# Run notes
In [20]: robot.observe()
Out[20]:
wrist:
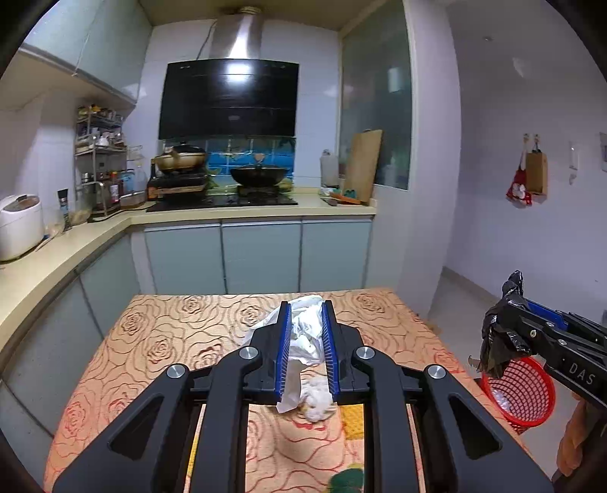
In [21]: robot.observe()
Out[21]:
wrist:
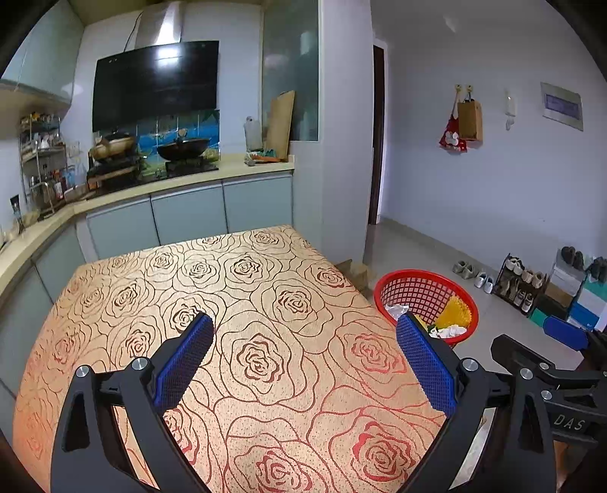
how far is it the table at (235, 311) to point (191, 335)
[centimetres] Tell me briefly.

Roughly 27.1 cm.

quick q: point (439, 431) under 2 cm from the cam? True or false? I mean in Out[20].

false

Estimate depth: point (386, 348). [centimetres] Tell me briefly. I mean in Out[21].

Estimated at 27.8 cm.

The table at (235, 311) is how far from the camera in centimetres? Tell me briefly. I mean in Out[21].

The camera is 34.4 cm from the table at (235, 311).

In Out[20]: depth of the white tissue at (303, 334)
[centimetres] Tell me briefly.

Roughly 11.7 cm.

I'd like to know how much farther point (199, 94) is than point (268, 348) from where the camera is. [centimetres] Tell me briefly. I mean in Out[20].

96.5 cm behind.

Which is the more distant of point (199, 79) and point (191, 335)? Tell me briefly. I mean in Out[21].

Probably point (199, 79).

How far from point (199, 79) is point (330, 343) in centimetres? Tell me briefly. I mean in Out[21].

Straight line: 159.5 cm.

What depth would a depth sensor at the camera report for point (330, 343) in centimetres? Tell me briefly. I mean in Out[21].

Point (330, 343) sits about 29.3 cm away.

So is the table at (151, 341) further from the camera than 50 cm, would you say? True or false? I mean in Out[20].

false

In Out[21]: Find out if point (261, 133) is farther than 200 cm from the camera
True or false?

false

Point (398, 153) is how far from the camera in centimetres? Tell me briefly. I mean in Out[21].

Depth: 210.8 cm.

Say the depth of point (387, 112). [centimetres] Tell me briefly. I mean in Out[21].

202.9 cm, roughly.

